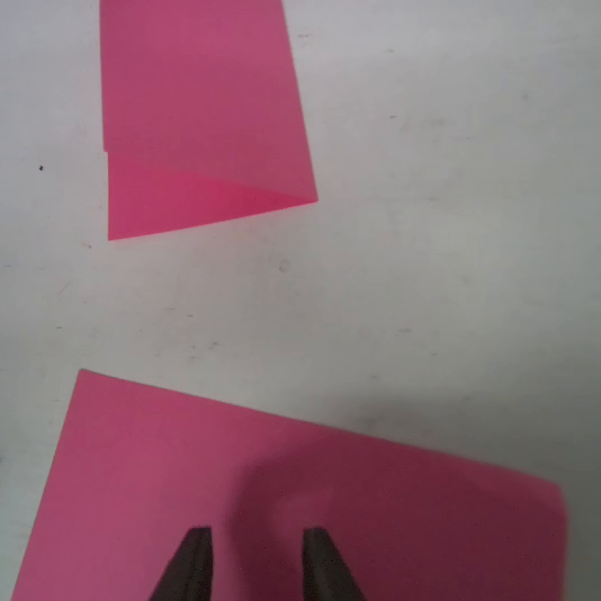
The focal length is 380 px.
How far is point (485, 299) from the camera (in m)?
0.113
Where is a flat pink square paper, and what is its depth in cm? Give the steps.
Pixel: (133, 464)
Opposite edges: (35, 520), (567, 520)
Span in the image = 567 - 35 = 532 px
Real span ≈ 15.4 cm
Distance = focal length · real span / span in the image = 380 · 15.4 / 532 = 11.0 cm
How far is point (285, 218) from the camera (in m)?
0.132
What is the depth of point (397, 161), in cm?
12.9
